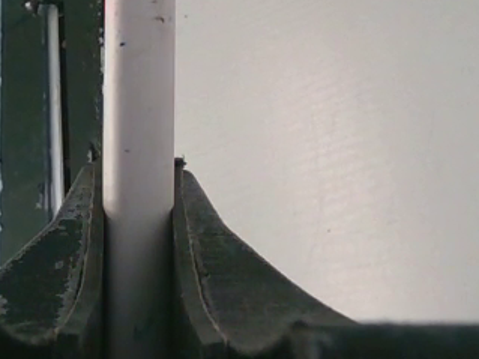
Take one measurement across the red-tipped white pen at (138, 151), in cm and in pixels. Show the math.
True size ≈ 1.2 cm
Endpoints: (104, 151), (173, 151)
Size in pixels = 173 - 104 = 69 px
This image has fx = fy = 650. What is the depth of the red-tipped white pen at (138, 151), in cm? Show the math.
Distance = focal length × true size / size in pixels = 650 × 1.2 / 69 = 11.3 cm
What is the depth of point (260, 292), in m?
0.08
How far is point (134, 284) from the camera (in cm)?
10.4
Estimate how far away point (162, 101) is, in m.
0.11
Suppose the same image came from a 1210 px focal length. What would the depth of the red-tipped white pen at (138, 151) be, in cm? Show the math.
Distance = focal length × true size / size in pixels = 1210 × 1.2 / 69 = 21.0 cm
